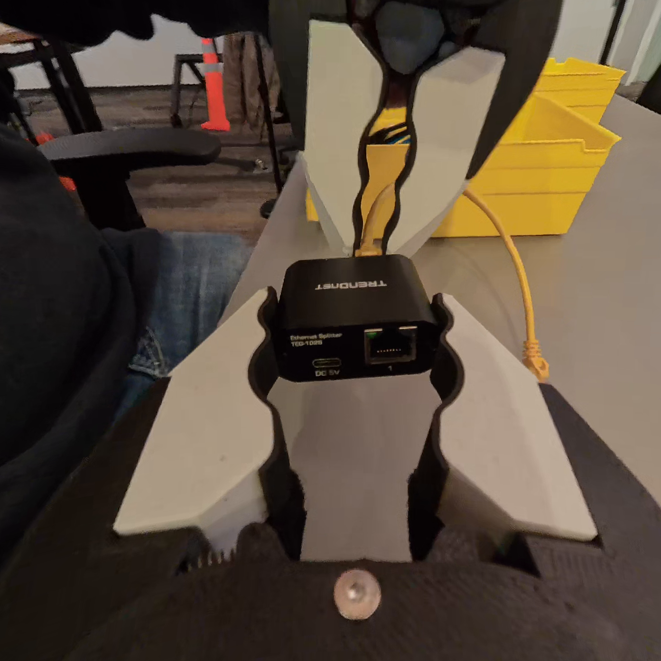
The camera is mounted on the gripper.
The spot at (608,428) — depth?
23.1 centimeters.
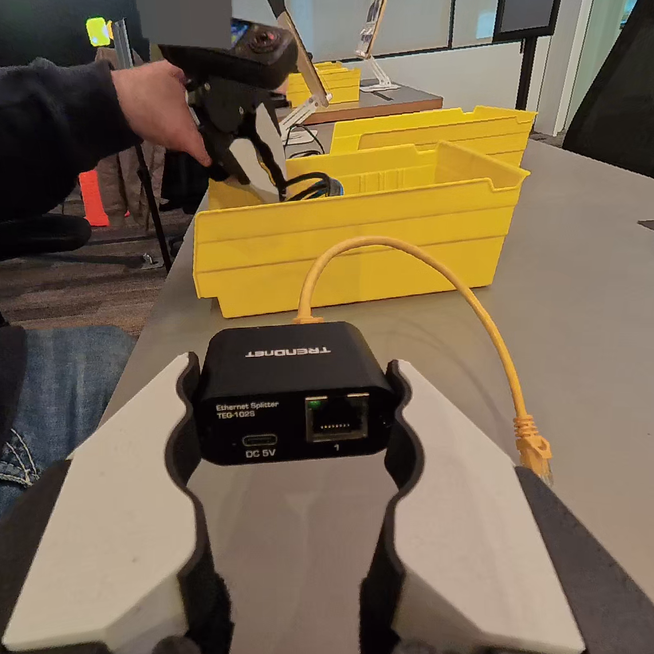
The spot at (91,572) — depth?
6.1 centimeters.
